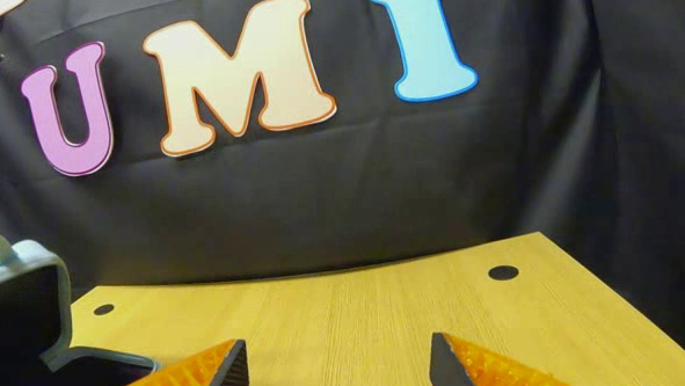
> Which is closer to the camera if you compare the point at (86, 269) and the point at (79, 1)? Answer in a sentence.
Of the point at (86, 269) and the point at (79, 1), the one in front from the camera's view is the point at (79, 1).
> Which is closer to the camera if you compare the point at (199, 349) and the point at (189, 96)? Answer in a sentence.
Of the point at (199, 349) and the point at (189, 96), the one in front from the camera's view is the point at (199, 349).
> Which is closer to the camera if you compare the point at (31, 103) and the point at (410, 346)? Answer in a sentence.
Of the point at (31, 103) and the point at (410, 346), the one in front from the camera's view is the point at (410, 346).
